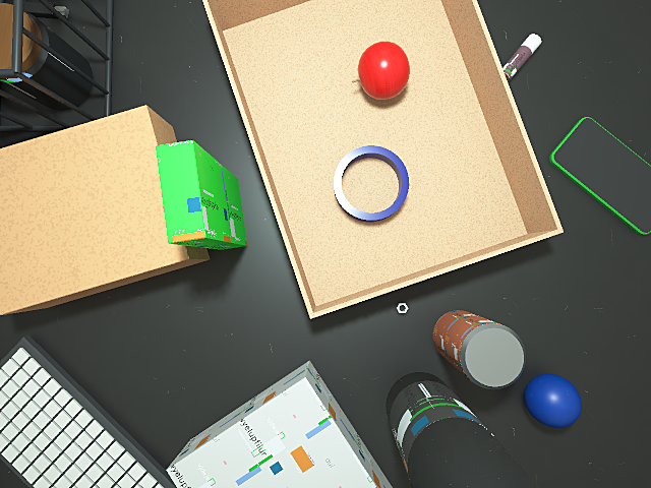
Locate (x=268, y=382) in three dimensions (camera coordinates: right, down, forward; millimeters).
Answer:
(-75, 180, 531)

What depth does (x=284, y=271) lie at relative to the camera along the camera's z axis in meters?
0.538

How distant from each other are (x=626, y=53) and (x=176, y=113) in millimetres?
603

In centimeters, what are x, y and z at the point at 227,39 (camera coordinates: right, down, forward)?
(-13.2, -27.6, 55.1)

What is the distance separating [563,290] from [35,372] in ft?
2.254

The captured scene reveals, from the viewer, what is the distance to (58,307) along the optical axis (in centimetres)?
54.2

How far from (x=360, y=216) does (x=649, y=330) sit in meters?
0.399

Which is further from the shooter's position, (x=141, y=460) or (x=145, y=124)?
(x=141, y=460)

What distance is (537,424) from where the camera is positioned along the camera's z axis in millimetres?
522

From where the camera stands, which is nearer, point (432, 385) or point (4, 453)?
point (432, 385)

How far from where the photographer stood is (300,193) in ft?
1.768

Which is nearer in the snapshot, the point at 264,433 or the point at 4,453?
the point at 264,433

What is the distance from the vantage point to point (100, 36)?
558mm

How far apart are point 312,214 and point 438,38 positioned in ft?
0.947

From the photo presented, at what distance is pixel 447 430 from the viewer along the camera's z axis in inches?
13.75

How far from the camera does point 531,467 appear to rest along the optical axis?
1.704ft

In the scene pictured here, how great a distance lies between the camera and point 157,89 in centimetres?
55.3

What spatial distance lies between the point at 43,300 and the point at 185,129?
0.269 m

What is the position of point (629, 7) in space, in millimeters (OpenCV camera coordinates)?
(404, -314, 544)

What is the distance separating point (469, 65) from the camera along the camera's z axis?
20.89 inches

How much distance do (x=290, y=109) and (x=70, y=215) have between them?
295mm
